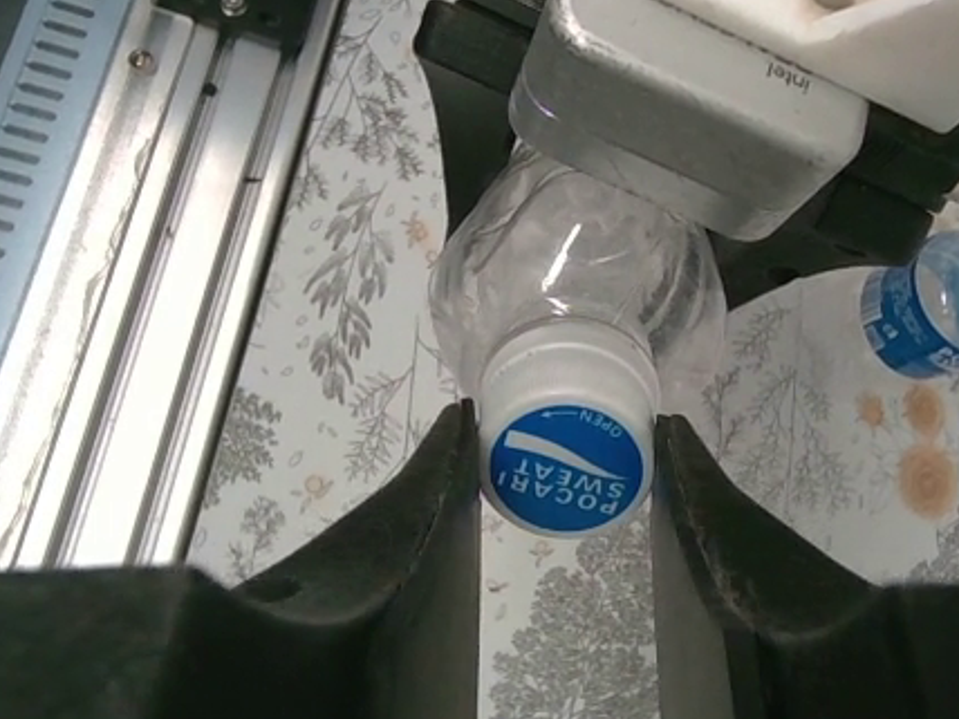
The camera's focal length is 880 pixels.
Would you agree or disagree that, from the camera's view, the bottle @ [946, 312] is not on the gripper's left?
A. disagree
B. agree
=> B.
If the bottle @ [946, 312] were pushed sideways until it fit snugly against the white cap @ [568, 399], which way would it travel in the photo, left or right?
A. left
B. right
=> A.
